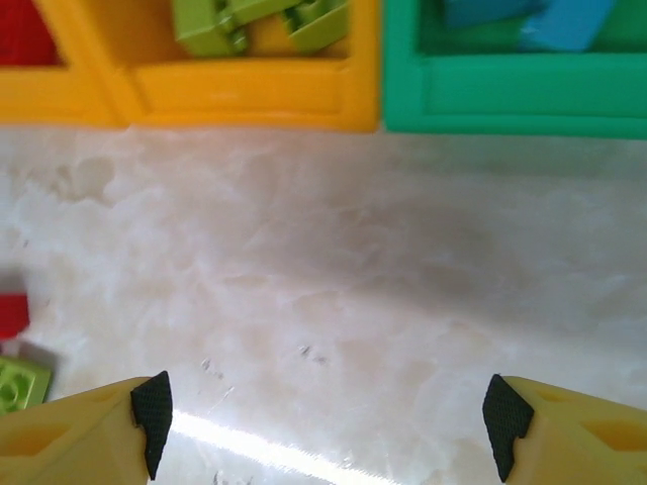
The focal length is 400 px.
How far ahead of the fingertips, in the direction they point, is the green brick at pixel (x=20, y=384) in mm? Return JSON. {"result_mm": 89}
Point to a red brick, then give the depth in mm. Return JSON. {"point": [12, 314], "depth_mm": 216}
